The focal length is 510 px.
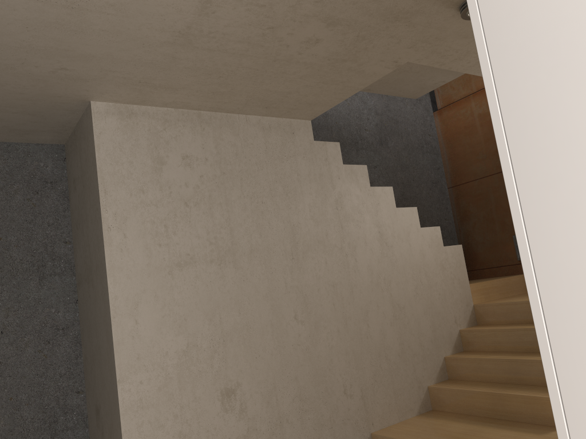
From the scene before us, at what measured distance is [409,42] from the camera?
9.17 ft

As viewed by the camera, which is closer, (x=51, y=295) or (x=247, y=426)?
(x=247, y=426)

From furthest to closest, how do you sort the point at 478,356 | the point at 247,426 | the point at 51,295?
the point at 478,356 → the point at 51,295 → the point at 247,426

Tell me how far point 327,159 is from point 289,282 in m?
1.02

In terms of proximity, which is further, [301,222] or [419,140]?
[419,140]

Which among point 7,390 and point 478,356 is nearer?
point 7,390

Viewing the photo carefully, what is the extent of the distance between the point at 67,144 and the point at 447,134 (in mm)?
4112

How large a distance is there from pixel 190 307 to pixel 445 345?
2.26 metres

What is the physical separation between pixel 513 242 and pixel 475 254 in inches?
18.8

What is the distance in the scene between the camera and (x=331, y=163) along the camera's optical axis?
389 cm

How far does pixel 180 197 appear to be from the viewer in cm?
314

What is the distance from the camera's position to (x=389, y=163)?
17.8 ft

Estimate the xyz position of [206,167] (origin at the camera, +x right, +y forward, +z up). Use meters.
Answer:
(-0.56, 3.29, 0.34)

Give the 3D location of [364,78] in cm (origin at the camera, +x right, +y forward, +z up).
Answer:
(45, 321, 89)

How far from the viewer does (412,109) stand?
5.82m

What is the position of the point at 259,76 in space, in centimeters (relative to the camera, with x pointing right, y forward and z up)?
(-20, 296, 83)

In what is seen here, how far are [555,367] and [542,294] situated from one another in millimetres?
125

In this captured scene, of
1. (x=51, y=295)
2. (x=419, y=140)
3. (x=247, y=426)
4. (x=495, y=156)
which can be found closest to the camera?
(x=247, y=426)

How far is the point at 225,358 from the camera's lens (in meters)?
3.10

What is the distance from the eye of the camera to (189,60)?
264cm

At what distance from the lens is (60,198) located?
11.5 feet

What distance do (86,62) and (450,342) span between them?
3.43 metres

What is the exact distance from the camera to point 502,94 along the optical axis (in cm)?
92
